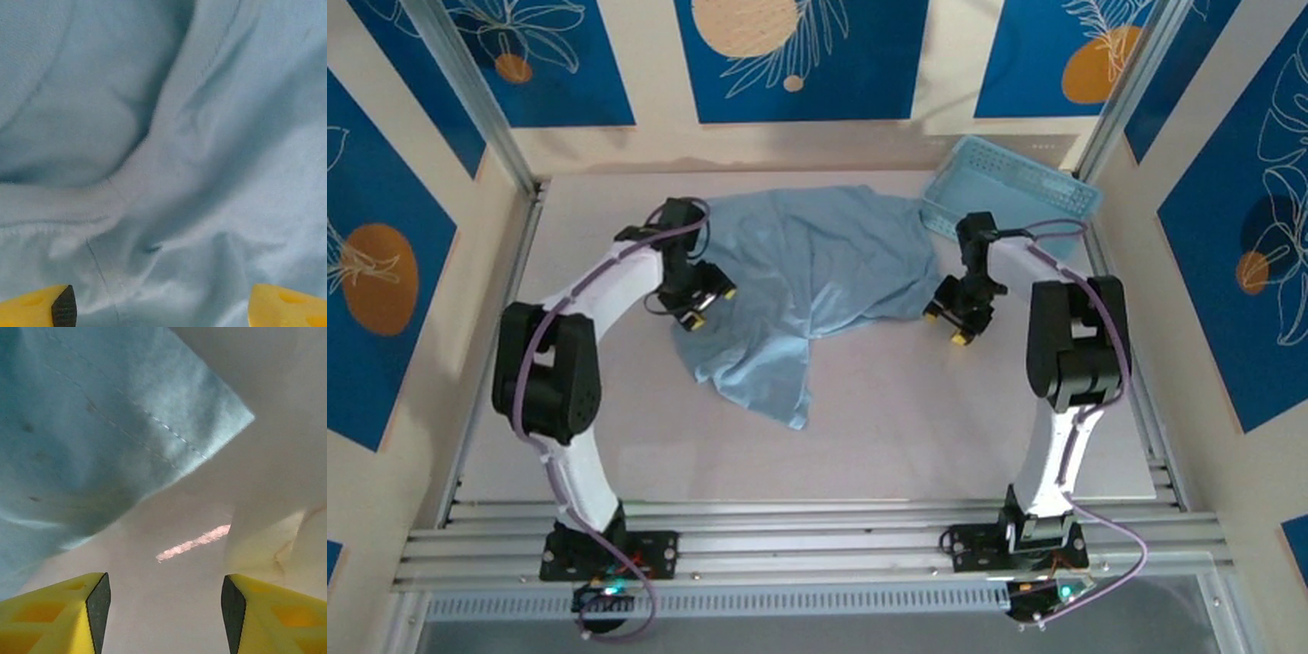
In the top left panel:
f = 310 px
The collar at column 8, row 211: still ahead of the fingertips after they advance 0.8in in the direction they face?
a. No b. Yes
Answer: b
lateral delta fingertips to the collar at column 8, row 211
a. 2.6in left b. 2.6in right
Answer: a
